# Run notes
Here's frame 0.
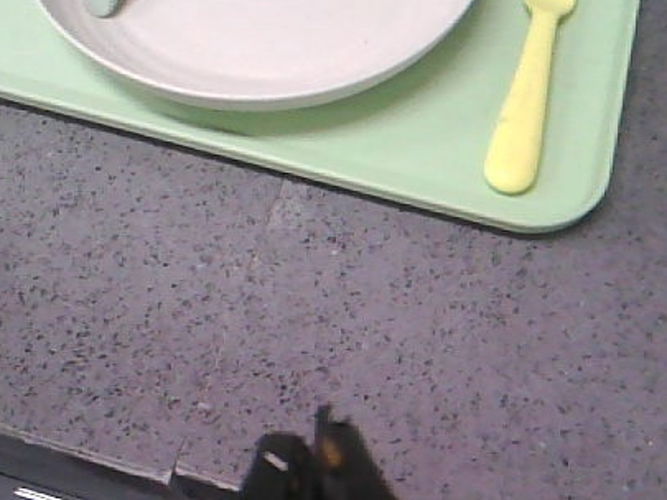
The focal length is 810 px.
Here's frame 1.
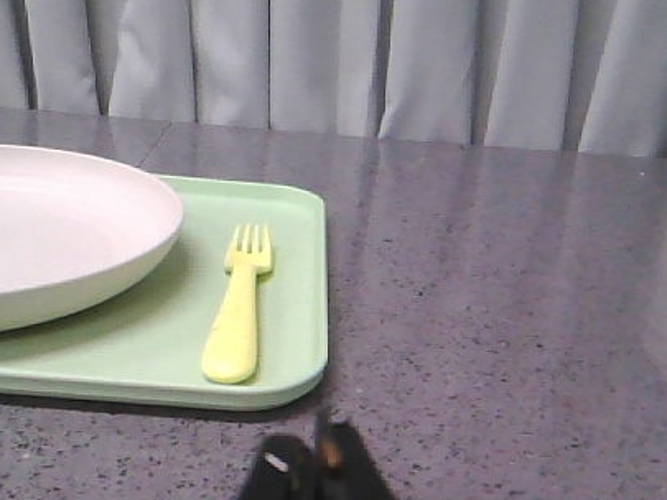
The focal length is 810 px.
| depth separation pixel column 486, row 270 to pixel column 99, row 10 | 0.258 meters |
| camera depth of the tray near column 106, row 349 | 0.331 meters |
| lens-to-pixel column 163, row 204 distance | 0.442 meters |
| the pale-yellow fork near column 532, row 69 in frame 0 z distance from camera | 0.377 meters |
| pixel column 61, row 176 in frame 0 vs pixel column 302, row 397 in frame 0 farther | pixel column 61, row 176 in frame 0 |
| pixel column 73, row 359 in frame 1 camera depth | 0.321 meters |
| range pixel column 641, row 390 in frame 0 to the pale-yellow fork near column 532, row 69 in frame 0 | 0.152 meters |
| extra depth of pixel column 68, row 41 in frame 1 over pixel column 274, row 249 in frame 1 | 0.253 meters |
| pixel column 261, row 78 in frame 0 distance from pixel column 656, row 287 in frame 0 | 0.193 meters |
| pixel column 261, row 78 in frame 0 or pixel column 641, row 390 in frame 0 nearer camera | pixel column 641, row 390 in frame 0 |
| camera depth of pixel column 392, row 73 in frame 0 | 0.354 meters |
